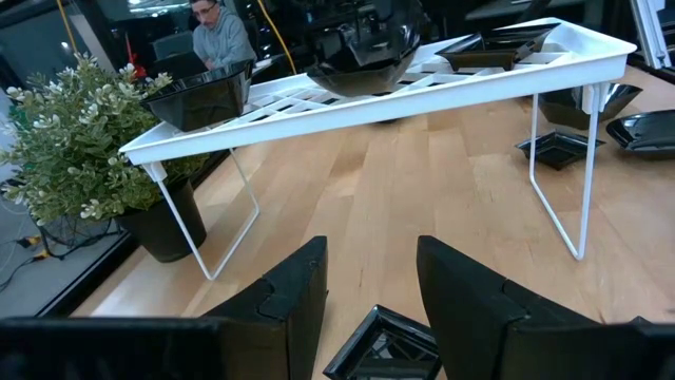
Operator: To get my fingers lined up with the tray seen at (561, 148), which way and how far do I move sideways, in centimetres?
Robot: right by 22.5
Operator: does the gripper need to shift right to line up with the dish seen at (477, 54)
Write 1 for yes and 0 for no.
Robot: 1
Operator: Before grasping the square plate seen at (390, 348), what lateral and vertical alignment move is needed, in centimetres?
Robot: right by 2.3, down by 12.0
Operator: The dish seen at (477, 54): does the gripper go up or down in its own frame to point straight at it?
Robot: up
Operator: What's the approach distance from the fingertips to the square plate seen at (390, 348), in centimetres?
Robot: 8.2
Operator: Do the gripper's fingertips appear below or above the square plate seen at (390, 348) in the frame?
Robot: above
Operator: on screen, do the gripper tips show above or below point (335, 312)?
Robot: above
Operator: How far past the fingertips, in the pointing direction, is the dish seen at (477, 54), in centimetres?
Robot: 15.4
